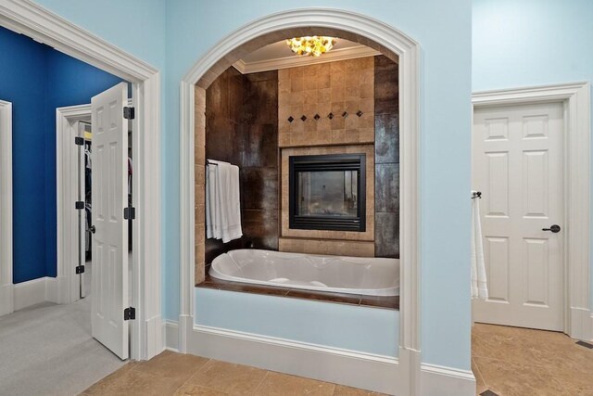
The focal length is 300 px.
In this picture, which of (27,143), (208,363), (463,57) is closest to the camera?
(463,57)

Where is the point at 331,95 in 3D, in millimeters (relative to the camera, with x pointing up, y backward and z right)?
(1111, -3275, 375)

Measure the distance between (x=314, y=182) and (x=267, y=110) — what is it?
39.2 inches

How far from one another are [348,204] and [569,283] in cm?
199

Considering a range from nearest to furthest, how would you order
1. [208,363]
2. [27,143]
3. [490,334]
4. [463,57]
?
[463,57], [208,363], [490,334], [27,143]

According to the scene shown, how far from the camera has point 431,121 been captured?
1.74 m

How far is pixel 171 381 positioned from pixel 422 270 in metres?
1.69

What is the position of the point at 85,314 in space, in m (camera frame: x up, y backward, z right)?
(-1.14, -2.96, -2.05)

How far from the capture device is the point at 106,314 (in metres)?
2.33

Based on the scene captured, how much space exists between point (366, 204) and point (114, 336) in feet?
8.16

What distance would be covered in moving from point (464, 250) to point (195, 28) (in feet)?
7.67

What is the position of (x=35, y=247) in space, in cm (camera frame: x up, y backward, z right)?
(-51, -318, -273)

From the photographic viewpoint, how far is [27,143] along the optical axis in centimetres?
307

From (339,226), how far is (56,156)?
3.07 meters

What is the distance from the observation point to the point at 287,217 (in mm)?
3514

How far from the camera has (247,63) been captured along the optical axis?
3.51 meters

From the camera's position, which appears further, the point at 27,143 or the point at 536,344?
the point at 27,143

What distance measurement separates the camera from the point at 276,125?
3486mm

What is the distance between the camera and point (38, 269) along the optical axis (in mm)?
3209

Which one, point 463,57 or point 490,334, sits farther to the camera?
point 490,334

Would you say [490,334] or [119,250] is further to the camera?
[490,334]

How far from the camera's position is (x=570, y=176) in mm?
2480

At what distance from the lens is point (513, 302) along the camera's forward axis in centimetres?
271
